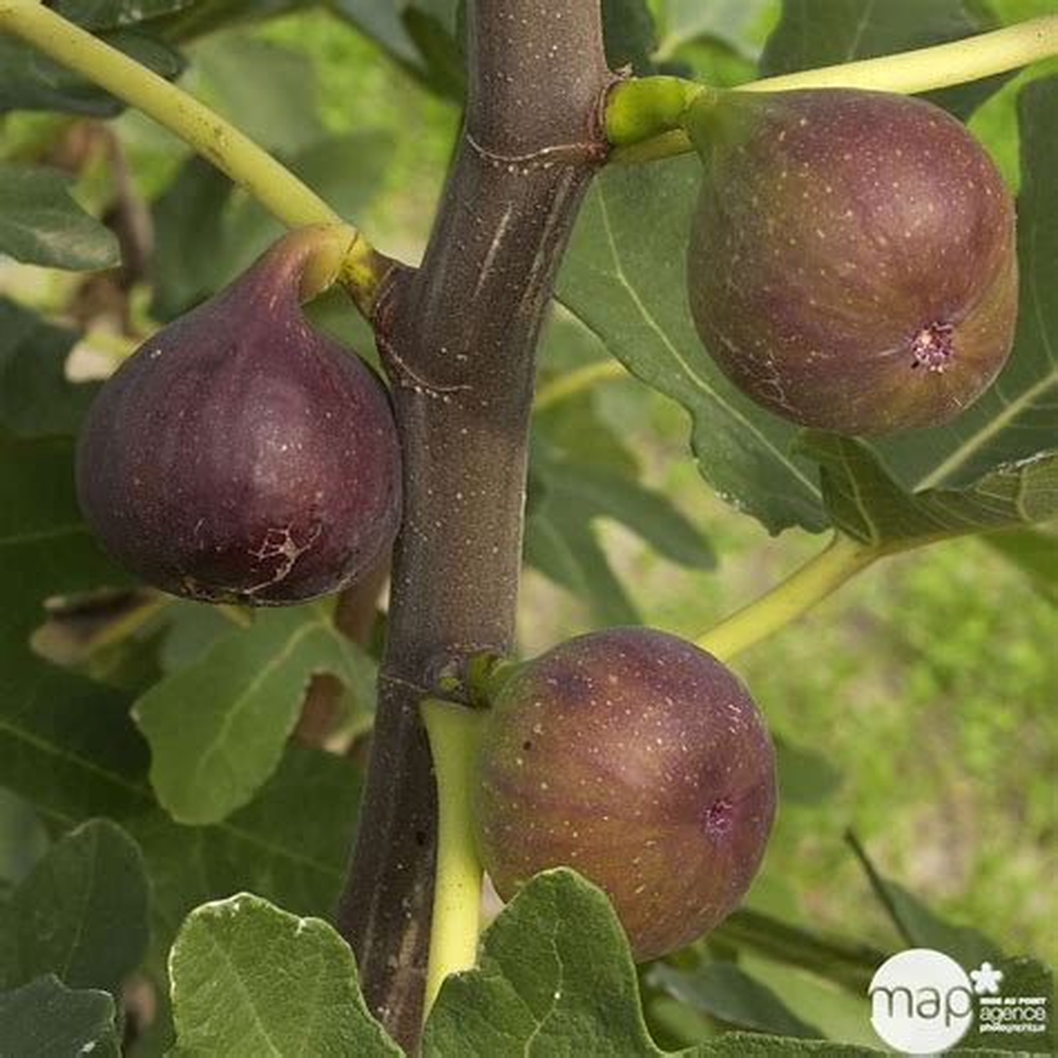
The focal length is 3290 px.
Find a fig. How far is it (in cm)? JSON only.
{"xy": [244, 447], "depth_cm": 46.4}
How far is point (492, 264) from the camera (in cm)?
47.6
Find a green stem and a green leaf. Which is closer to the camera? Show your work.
Green stem: pixel (454, 842), depth ≈ 48.1 cm
Green leaf: pixel (666, 338), depth ≈ 58.4 cm
Comparison: 48.1 < 58.4
Answer: green stem
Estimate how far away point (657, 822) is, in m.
0.46
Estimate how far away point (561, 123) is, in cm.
46.8
